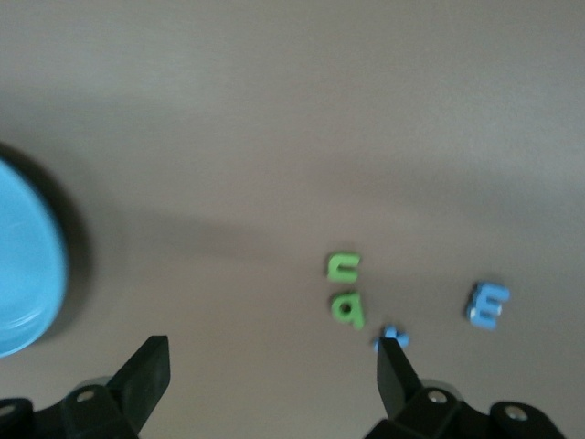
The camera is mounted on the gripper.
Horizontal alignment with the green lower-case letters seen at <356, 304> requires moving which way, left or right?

right

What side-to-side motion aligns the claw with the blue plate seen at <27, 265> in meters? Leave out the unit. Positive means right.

-0.224

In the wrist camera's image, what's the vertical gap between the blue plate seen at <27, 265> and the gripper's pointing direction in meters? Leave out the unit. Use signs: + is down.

-0.013

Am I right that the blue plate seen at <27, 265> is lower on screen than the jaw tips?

no

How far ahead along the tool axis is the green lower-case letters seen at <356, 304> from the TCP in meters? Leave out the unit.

0.133

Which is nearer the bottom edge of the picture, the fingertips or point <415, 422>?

point <415, 422>

